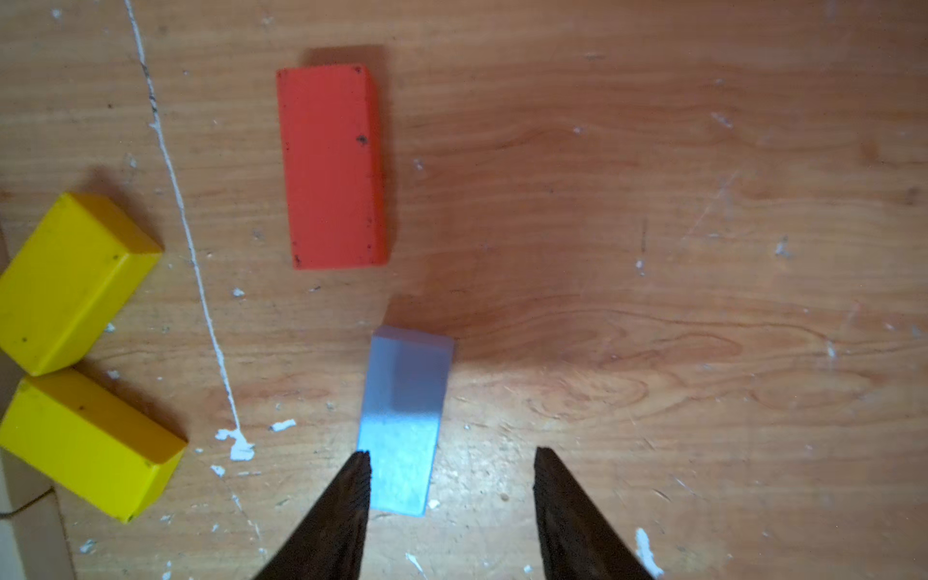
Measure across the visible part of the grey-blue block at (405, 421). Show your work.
Physical span ≈ 2.8 cm
Edge pixels: (361, 414), (439, 427)
Span in the image = √((439 - 361)² + (427 - 414)²) = 79 px
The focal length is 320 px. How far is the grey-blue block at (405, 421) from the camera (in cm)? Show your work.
Distance = focal length × physical span / span in the image = 320 × 2.8 / 79 = 11.3 cm
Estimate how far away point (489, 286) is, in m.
0.12
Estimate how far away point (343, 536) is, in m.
0.07
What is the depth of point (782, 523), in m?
0.13
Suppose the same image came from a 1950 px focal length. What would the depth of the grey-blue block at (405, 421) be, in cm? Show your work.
Distance = focal length × physical span / span in the image = 1950 × 2.8 / 79 = 69.1 cm
